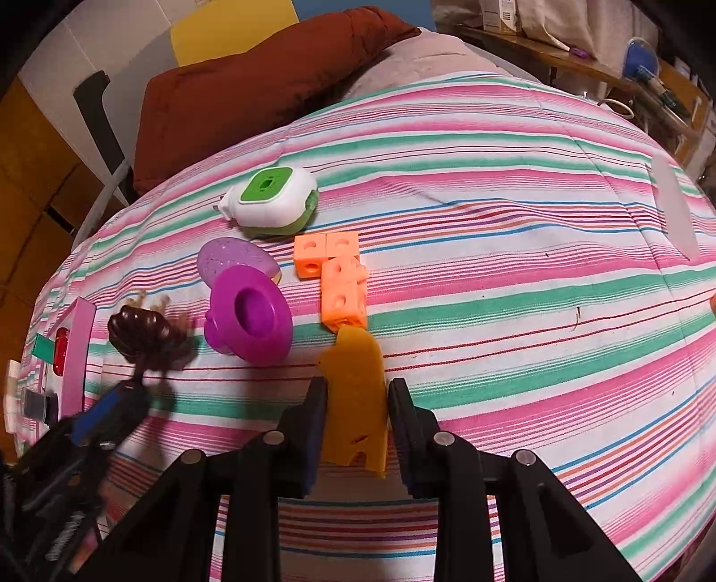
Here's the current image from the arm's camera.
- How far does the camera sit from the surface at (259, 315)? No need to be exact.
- Depth: 14 centimeters.
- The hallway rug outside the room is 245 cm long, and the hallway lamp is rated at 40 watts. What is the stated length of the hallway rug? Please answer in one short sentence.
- The hallway rug is stated to be 245 cm long.
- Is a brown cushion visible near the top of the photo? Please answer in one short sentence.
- Yes, a brown cushion is visible near the top of the photo.
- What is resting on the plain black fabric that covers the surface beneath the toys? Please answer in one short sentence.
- The fabric is not plain black; it is white with multicoloured stripes.
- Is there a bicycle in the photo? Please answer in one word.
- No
